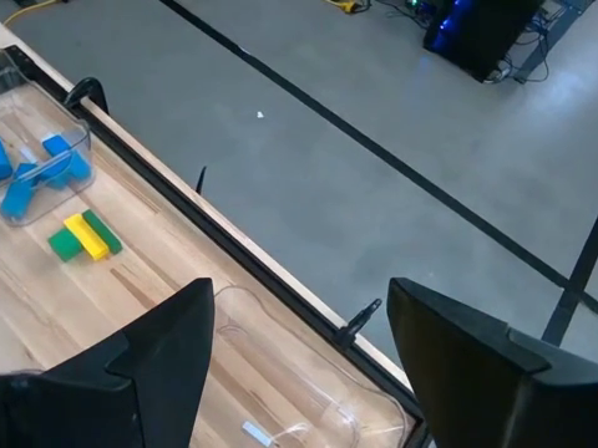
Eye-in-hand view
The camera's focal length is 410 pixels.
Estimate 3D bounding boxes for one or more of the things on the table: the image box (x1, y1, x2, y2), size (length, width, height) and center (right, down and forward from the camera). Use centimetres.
green block: [49, 226, 83, 261]; [3.6, 3.1, 2.7]; [-32.4, 3.3, 54.1] cm
green block: [82, 209, 122, 254]; [7.5, 1.7, 1.9]; [-28.4, 1.3, 56.9] cm

